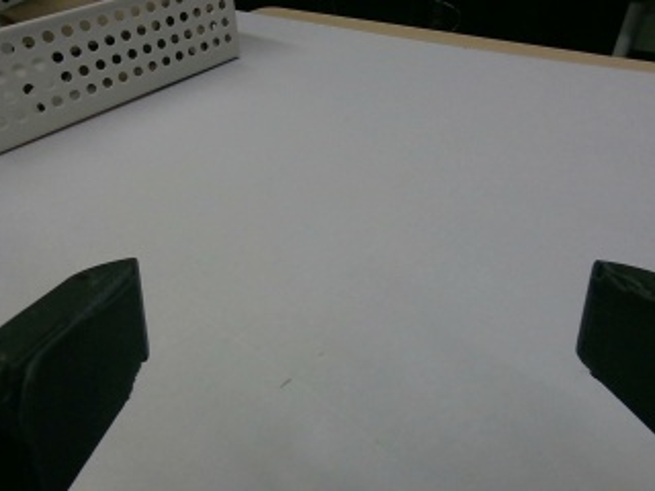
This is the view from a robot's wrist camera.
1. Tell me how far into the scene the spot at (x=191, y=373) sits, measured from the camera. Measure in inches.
7.1in.
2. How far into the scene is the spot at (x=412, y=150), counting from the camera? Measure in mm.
298mm.
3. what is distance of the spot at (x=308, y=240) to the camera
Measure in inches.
9.3in.
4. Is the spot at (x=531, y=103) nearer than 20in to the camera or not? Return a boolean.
True
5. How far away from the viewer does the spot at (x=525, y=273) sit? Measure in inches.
8.2in.
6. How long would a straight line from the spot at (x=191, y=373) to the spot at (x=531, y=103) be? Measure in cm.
30.5cm.
